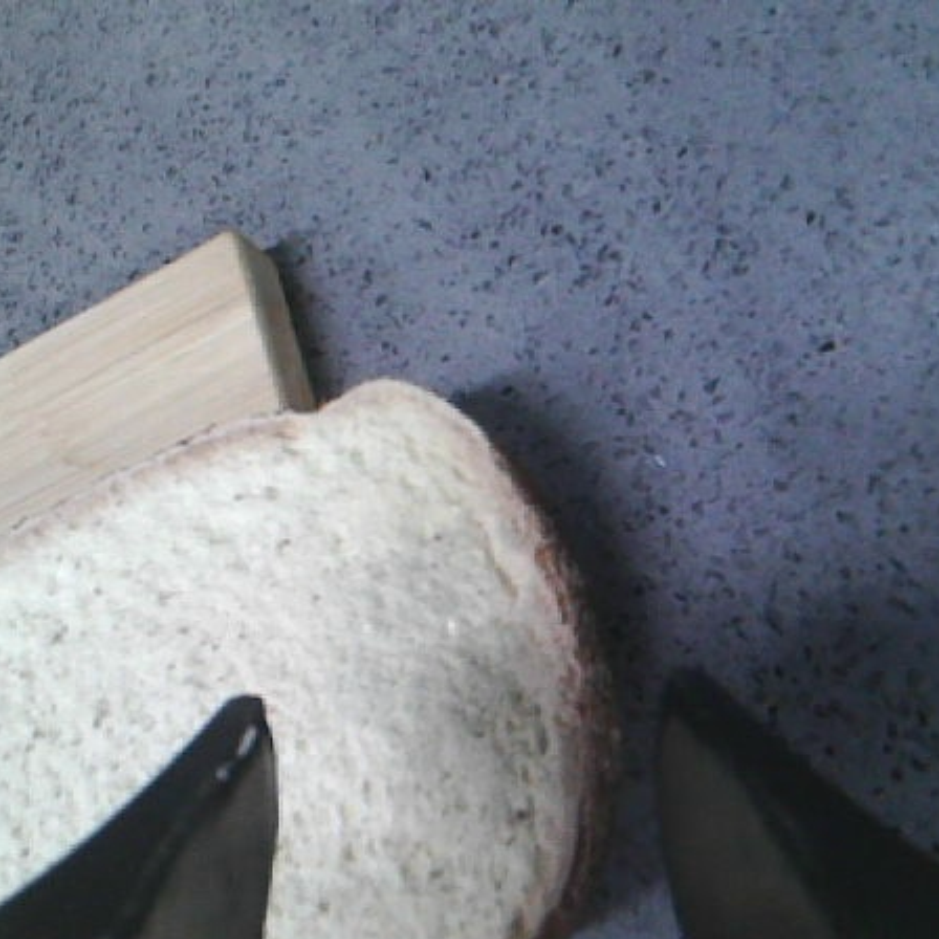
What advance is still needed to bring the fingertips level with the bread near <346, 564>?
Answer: Around 56 millimeters forward.
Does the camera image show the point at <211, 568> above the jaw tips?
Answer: Yes.
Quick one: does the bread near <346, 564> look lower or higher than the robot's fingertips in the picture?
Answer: In the picture, the bread near <346, 564> appears higher than the robot's fingertips.
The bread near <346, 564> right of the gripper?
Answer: No.
